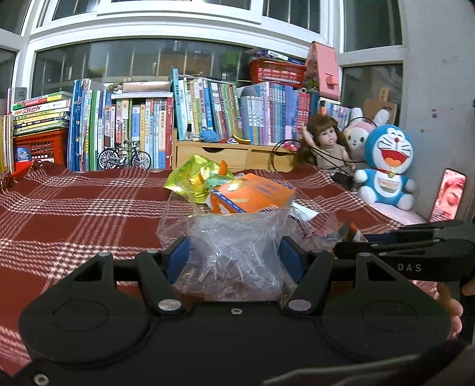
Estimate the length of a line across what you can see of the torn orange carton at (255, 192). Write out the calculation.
True size ≈ 13.6 cm
Endpoints: (209, 194), (294, 191)
Size in pixels = sqrt((294 - 209)^2 + (194 - 191)^2) = 85 px
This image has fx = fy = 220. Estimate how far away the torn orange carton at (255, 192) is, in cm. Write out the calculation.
Distance = focal length * true size / size in pixels = 220 * 13.6 / 85 = 35.2 cm
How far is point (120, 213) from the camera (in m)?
0.348
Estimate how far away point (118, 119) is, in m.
0.603
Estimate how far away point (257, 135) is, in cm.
73.8
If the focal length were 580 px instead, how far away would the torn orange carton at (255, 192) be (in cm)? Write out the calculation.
Distance = focal length * true size / size in pixels = 580 * 13.6 / 85 = 92.8 cm
